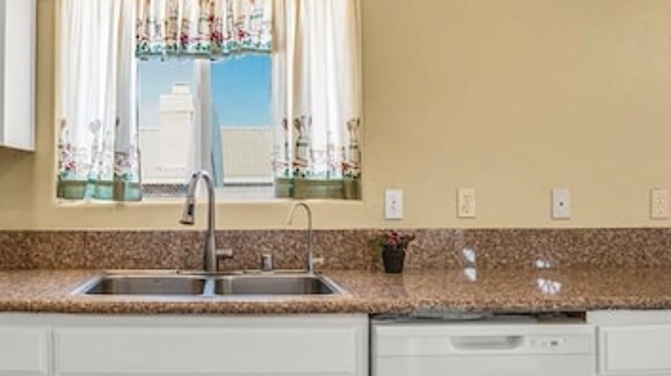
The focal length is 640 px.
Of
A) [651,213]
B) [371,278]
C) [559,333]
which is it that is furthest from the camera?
[651,213]

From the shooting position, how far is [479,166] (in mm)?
2502

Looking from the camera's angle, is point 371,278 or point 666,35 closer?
point 371,278

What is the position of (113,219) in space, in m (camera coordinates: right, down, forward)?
(-0.84, 0.12, 2.30)

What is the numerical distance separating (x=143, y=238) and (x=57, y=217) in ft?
1.12

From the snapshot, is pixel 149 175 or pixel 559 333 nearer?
pixel 559 333

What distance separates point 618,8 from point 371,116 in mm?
996

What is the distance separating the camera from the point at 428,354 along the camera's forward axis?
176 cm

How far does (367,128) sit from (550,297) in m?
0.93

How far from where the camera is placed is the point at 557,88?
254 cm

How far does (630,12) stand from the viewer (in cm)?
259

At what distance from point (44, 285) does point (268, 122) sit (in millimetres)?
1051

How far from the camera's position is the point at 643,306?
6.12ft

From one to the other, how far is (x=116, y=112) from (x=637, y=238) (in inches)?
78.7

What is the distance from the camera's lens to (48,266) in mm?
2247

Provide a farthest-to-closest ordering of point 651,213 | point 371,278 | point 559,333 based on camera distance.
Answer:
1. point 651,213
2. point 371,278
3. point 559,333

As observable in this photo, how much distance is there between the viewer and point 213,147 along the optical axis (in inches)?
96.5

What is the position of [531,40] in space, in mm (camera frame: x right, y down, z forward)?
(711, -546, 2530)

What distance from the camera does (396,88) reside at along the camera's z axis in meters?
2.47

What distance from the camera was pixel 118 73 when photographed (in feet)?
7.67

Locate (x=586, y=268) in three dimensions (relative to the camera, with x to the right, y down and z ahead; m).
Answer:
(0.89, 0.30, 2.47)

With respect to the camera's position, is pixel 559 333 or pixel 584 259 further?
pixel 584 259

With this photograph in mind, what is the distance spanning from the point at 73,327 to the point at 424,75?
5.10ft
